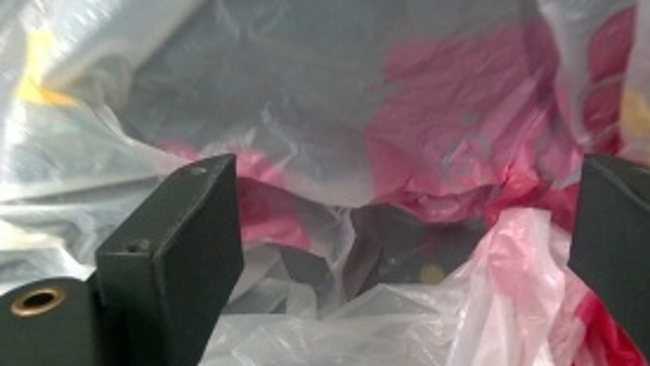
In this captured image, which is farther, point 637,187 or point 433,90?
point 433,90

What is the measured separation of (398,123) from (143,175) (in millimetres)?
67

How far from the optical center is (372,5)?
112 millimetres

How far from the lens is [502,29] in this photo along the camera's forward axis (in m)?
0.12

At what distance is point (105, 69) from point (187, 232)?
0.05 meters

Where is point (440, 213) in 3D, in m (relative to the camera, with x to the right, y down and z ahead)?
(0.037, 0.010, 0.163)

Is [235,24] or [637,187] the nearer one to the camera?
[637,187]

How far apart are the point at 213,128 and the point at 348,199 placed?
4.5 centimetres

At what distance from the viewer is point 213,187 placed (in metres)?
0.09

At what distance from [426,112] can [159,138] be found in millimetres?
69

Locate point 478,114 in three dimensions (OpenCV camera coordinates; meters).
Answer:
(0.044, -0.020, 0.143)

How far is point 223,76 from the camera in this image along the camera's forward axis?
119 mm

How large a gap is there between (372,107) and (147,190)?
0.06 metres

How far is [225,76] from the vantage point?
12.0 centimetres

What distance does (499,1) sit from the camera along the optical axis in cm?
11.2

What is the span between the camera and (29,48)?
0.11m

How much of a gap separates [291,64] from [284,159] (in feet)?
0.07

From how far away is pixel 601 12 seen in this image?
104mm

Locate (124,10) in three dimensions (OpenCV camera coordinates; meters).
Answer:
(-0.039, -0.034, 0.102)

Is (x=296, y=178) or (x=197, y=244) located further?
(x=296, y=178)

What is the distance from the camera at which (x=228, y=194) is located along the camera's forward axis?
93 millimetres
